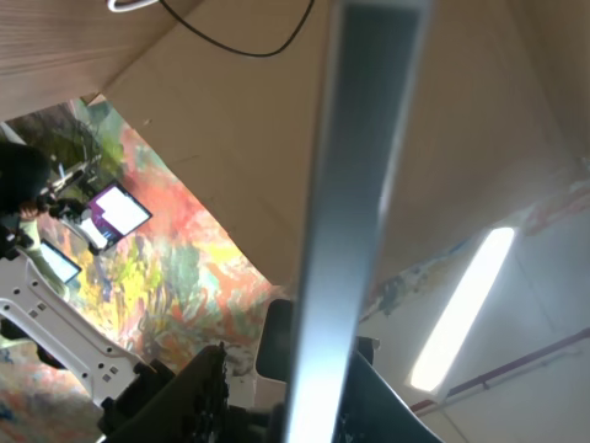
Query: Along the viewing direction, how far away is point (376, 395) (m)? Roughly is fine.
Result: 0.07
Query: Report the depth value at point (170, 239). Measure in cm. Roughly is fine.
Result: 269
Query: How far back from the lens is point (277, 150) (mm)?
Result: 908
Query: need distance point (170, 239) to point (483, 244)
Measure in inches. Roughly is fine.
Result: 81
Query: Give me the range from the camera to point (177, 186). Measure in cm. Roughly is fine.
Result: 253
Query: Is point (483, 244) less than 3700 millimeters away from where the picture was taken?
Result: Yes
